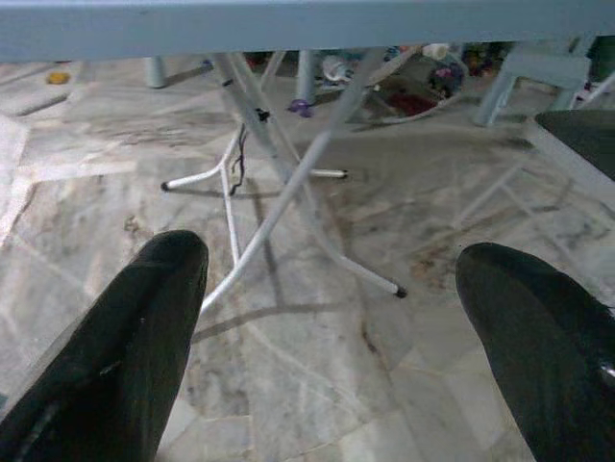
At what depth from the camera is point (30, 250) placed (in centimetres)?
99.5

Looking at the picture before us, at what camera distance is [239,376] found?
0.83m

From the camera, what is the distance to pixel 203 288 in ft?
0.34

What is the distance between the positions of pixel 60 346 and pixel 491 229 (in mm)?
1247

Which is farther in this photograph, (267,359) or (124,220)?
(124,220)

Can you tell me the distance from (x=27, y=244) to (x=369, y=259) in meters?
0.89

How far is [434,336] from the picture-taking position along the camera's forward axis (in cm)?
92.0

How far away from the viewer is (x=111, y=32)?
311 mm

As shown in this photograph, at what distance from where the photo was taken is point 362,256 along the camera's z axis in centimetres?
106.0

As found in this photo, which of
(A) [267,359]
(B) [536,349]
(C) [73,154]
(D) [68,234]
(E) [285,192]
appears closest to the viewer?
(B) [536,349]

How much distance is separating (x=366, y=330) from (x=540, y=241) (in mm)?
630

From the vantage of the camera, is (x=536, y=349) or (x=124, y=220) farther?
(x=124, y=220)

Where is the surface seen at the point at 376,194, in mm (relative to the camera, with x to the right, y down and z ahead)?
(205, -114, 1229)

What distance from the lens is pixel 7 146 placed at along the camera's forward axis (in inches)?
49.29

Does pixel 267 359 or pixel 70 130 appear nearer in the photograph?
pixel 267 359

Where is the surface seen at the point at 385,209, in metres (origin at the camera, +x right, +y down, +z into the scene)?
(0.227, -0.066, 1.189)

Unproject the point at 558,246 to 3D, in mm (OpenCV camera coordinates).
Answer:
(726, 46, 1140)

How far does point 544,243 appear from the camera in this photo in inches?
45.04

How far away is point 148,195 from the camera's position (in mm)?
1154

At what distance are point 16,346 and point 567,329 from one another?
3.440 ft

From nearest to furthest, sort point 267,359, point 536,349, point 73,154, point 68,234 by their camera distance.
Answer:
point 536,349 → point 267,359 → point 68,234 → point 73,154

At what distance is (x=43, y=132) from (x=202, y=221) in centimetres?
70.3

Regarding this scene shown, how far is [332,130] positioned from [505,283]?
1.951 feet
